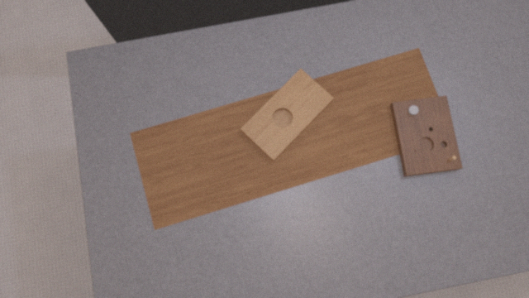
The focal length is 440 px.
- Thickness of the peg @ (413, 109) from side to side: 2.1 cm
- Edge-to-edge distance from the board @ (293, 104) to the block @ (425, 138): 13.1 cm
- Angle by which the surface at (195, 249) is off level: 0°
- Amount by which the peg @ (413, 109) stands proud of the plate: 0.9 cm
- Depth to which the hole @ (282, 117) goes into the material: 1.6 cm
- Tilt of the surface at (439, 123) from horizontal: 0°
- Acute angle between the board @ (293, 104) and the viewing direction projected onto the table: 44°
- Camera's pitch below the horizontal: 79°
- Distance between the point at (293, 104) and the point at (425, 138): 30.4 cm
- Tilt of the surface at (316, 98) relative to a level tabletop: 0°
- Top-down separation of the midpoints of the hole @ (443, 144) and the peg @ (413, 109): 10.0 cm
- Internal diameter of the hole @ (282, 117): 4.6 cm
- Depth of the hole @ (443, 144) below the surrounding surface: 0.9 cm
